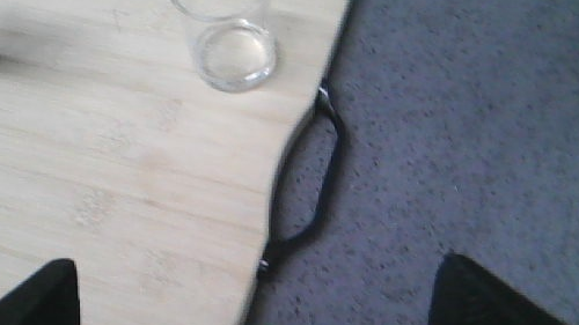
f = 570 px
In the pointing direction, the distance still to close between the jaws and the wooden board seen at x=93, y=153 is 16.6 centimeters.
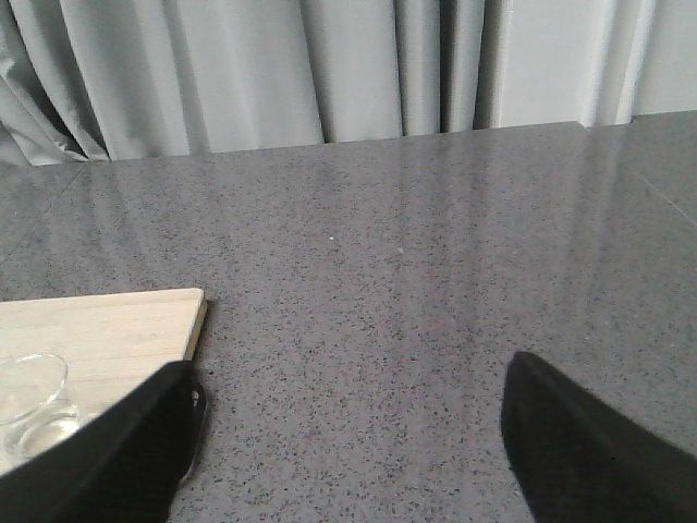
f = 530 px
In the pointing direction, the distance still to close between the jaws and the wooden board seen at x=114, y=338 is 26.0 centimeters.
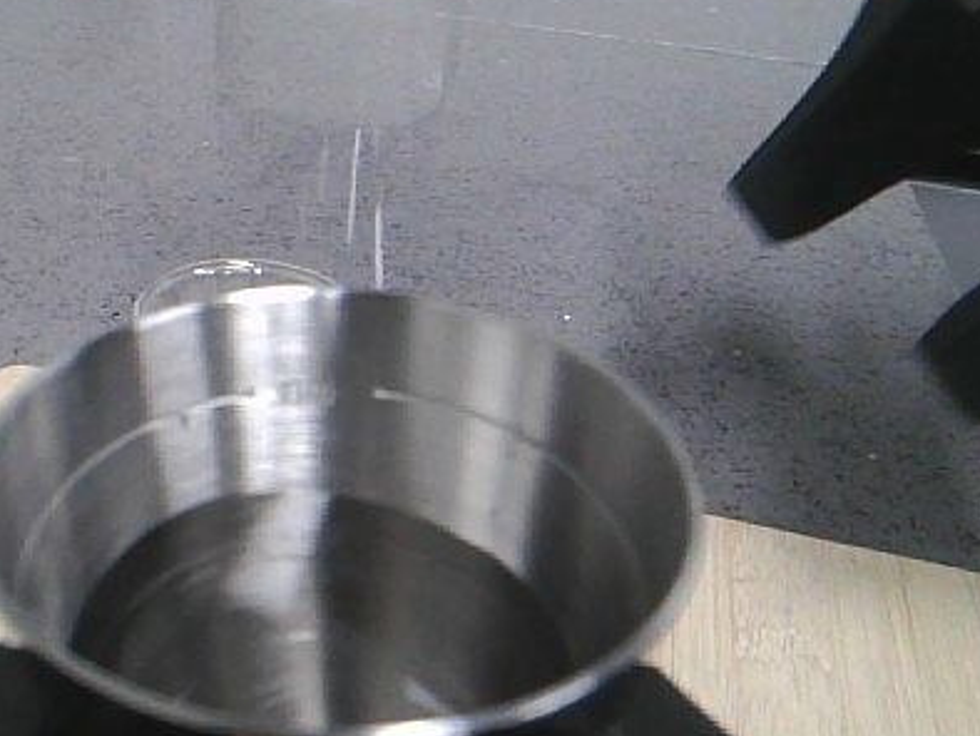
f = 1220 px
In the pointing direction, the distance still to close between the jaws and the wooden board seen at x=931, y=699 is 11.4 centimeters.
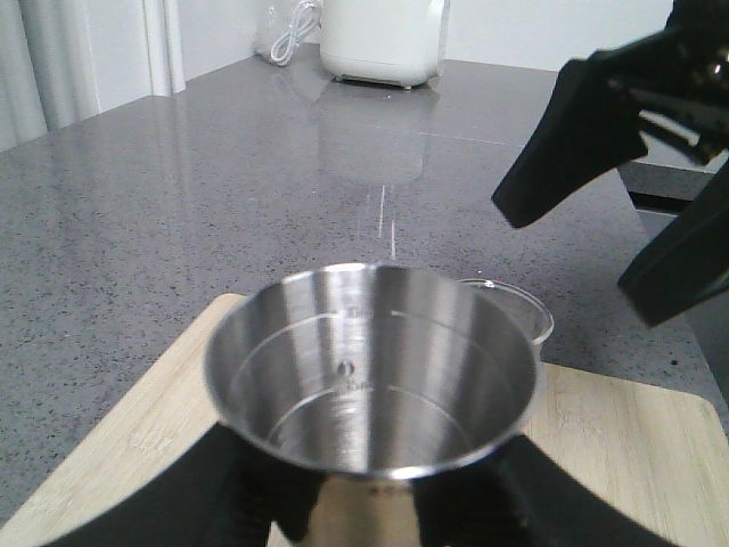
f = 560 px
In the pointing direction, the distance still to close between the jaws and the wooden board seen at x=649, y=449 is 11.3 centimeters.
